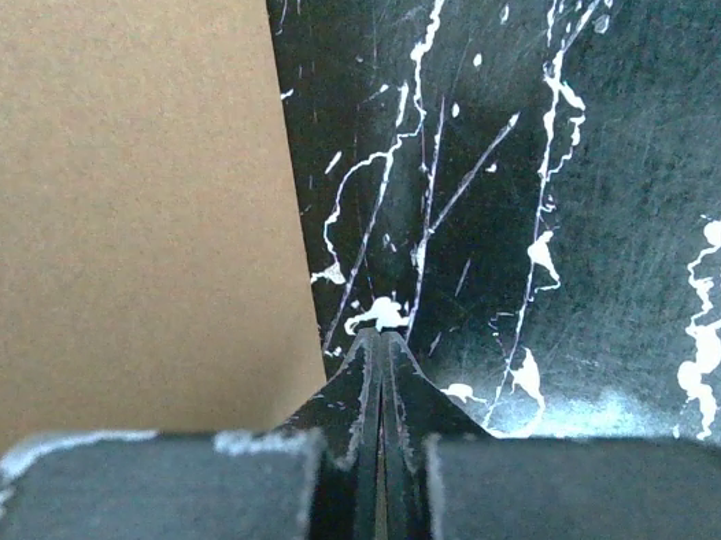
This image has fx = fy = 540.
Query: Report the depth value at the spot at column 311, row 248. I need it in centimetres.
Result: 15.3 cm.
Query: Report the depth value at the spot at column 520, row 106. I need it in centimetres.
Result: 11.4 cm.
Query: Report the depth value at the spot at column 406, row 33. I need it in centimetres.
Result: 12.0 cm.
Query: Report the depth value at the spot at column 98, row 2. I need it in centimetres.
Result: 9.3 cm.
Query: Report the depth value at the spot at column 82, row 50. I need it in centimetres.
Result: 9.1 cm.
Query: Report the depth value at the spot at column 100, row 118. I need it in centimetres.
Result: 9.5 cm.
